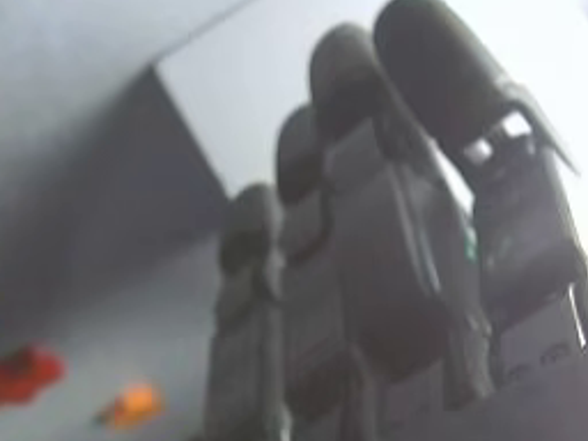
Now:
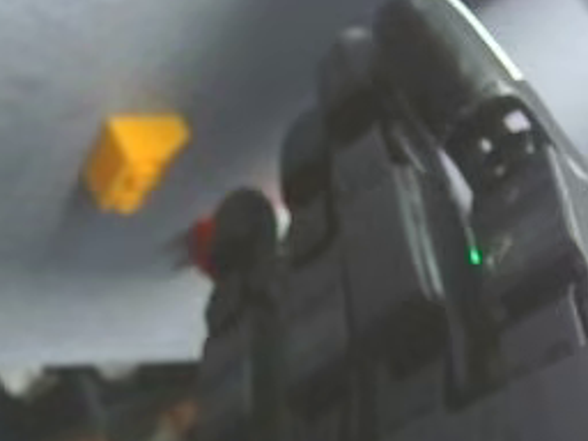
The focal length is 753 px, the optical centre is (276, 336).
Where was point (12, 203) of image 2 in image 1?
out of view
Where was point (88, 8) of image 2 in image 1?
out of view
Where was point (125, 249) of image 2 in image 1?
out of view
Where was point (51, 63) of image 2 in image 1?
out of view
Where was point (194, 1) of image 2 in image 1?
out of view
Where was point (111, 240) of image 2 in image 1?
out of view
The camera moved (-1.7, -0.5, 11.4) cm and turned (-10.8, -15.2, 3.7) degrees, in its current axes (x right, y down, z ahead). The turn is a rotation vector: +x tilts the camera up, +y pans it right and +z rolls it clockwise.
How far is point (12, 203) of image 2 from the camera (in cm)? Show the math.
In image 1: out of view, so can't triangulate
Estimated depth ≈ 29.9 cm
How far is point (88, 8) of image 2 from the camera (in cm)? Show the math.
In image 1: out of view, so can't triangulate
Estimated depth ≈ 22.7 cm
